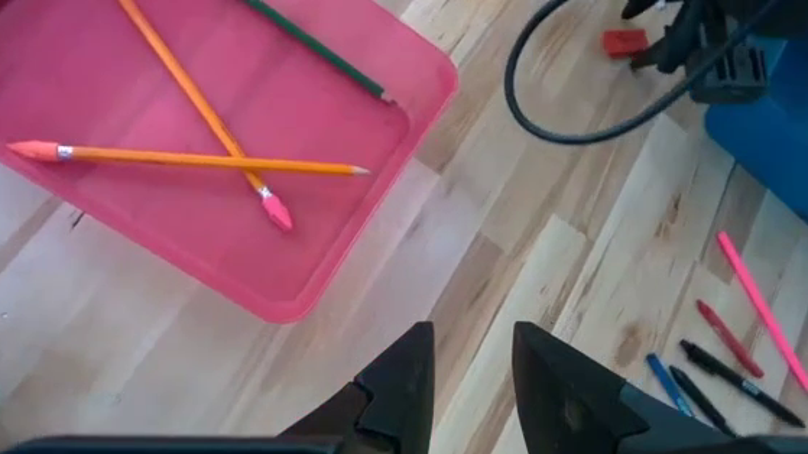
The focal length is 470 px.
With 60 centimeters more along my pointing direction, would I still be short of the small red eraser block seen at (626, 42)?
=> no
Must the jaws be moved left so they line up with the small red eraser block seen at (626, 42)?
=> no
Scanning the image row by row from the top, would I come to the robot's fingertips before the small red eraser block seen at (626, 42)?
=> no
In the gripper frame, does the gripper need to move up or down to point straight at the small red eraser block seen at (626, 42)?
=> up
